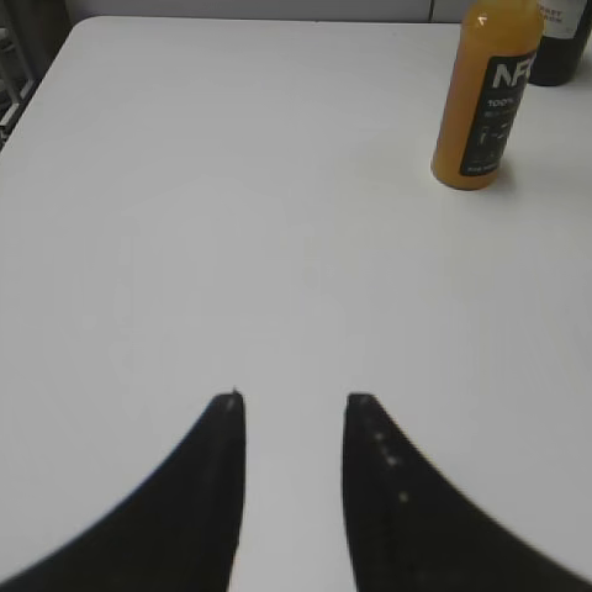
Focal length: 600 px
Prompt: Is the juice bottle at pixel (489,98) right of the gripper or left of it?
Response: right

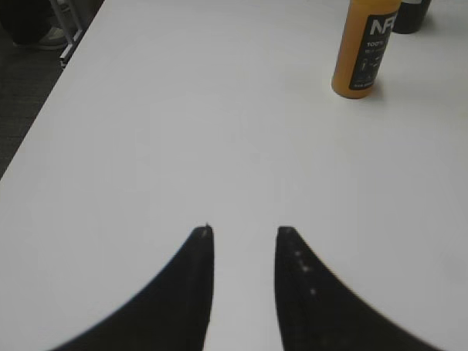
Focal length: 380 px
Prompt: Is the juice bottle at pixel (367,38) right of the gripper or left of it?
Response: right

